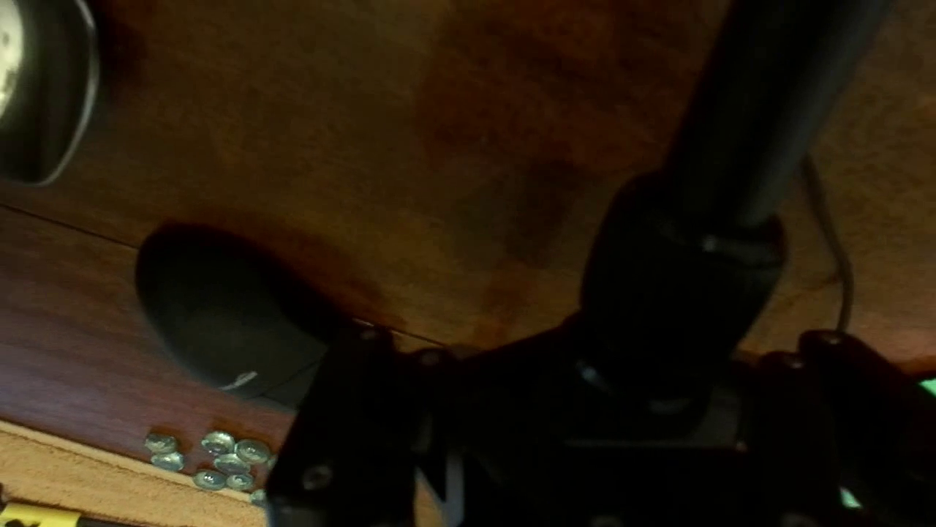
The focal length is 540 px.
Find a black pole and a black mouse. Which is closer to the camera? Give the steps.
Black pole: pixel (713, 162), depth: about 8.0 cm
Black mouse: pixel (248, 326), depth: about 17.7 cm
Comparison: 8.0 < 17.7
Answer: black pole
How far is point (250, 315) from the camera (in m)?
0.175
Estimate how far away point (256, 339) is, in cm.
17.9
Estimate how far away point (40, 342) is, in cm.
24.5
